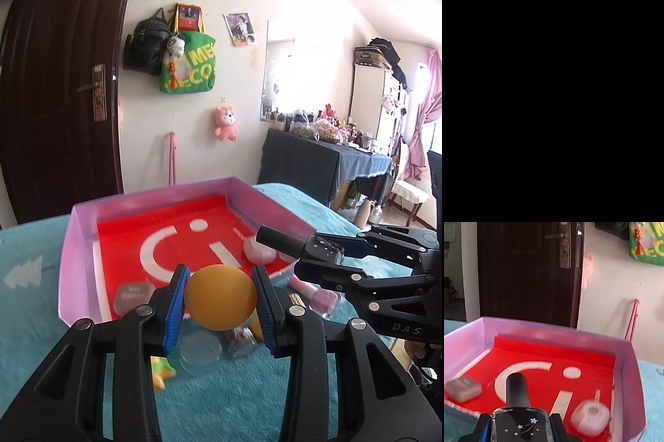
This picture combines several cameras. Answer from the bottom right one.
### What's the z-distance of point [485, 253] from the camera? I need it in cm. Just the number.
126.0

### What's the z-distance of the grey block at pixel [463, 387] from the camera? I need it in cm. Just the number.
24.5

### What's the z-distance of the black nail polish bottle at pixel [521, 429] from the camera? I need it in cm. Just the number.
9.3

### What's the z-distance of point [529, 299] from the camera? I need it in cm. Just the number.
115.4

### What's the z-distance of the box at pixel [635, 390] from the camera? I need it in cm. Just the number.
23.5

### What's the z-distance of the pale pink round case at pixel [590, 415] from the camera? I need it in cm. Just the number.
21.6

